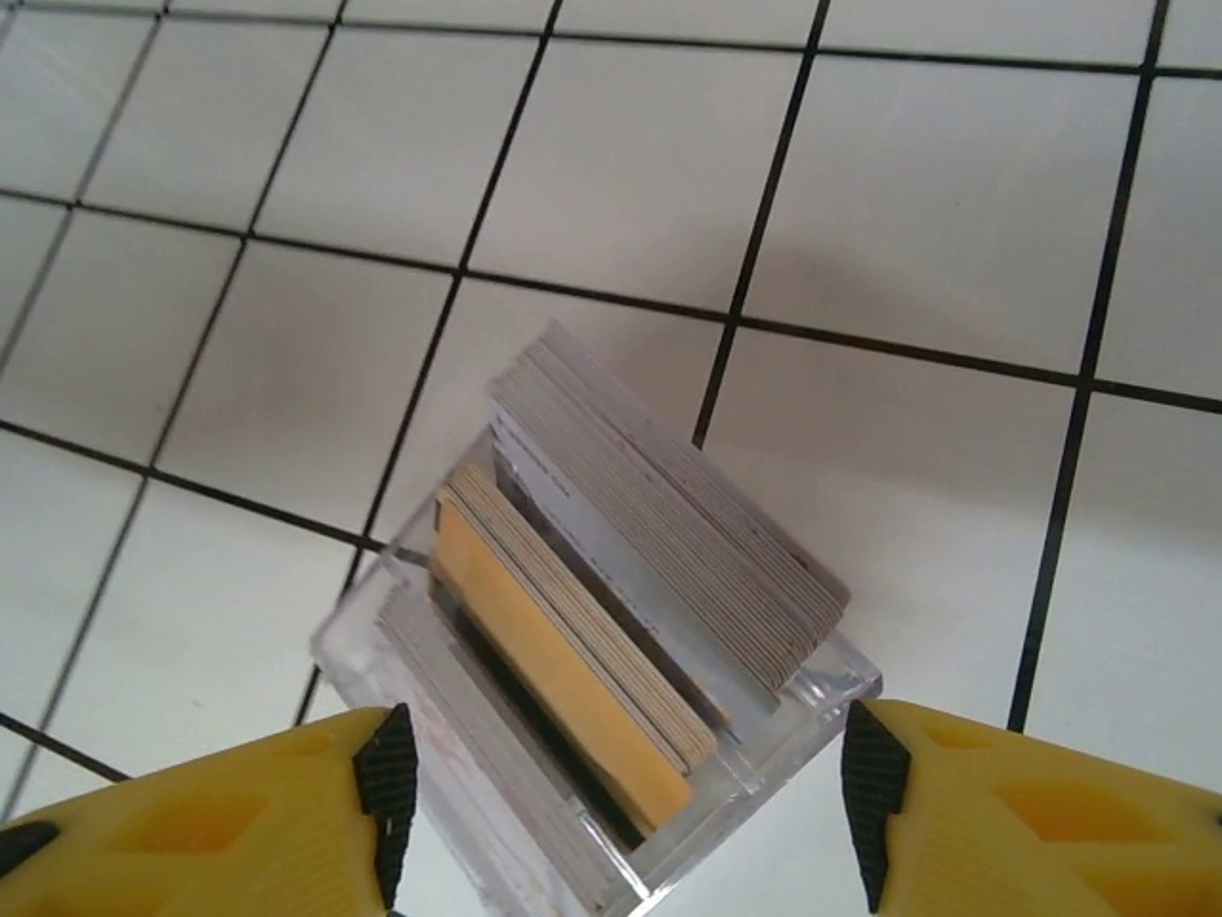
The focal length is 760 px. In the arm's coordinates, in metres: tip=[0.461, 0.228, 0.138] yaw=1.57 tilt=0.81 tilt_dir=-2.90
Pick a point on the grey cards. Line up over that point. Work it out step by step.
Grey cards: pixel (659, 507)
Where the gripper would land: (701, 731)
Gap right in the image ≈ -0.003 m
Gap up in the image ≈ 0.042 m
Image right, in the arm's axes = (cos(yaw), sin(yaw)) = (cos(1.57), sin(1.57)) = (0.001, 1.000)
Image up, in the arm's axes = (-sin(yaw), cos(yaw)) = (-1.000, 0.001)
Move = gap right * image right + gap up * image up = -0.003 * (0.001, 1.000) + 0.042 * (-1.000, 0.001) = (-0.042, -0.003) m
Goal = tip + move = (0.461, 0.228) + (-0.042, -0.003) = (0.419, 0.225) m
Length of the move = sqrt((-0.042)^2 + (-0.003)^2) = 0.042 m
Lined up already (within 0.02 m)? 0.042 >= 0.02, so no
